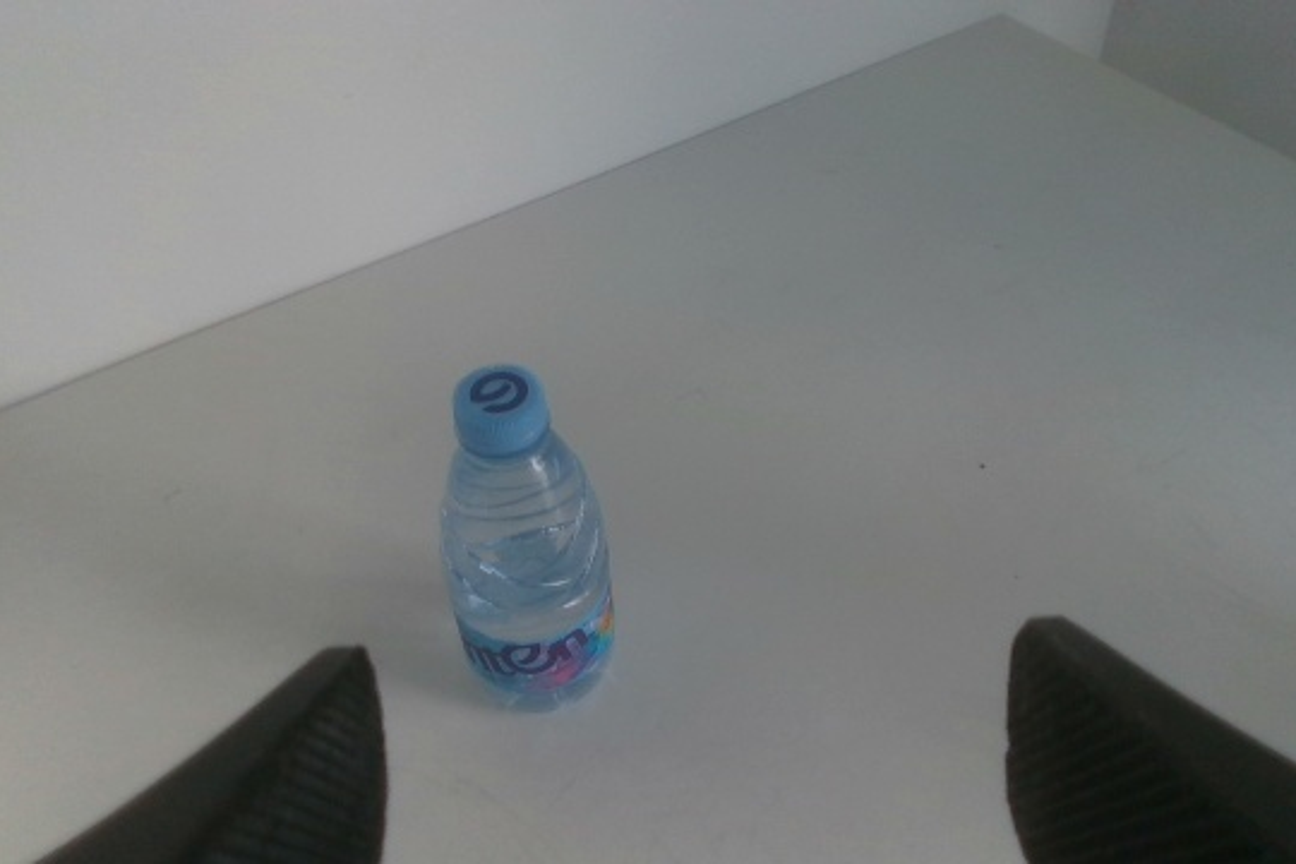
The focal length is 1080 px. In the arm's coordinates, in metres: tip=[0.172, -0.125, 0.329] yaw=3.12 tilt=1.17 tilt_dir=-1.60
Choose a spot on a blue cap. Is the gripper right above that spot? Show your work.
Blue cap: pixel (498, 394)
Spot straight below the gripper: below the picture
Error right in the picture ≈ -0.063 m
Error up in the picture ≈ 0.215 m
Picture right, in the arm's axes = (cos(yaw), sin(yaw)) = (cos(3.12), sin(3.12)) = (-1.000, 0.022)
Picture up, in the arm's axes = (-sin(yaw), cos(yaw)) = (-0.022, -1.000)
Move = error right * picture right + error up * picture up = -0.063 * (-1.000, 0.022) + 0.215 * (-0.022, -1.000) = (0.058, -0.216) m
Goal = tip + move = (0.172, -0.125) + (0.058, -0.216) = (0.230, -0.341) m
Distance to move = sqrt(0.058^2 + (-0.216)^2) = 0.224 m
Lined up (within 0.02 m)? 0.224 >= 0.02, so no
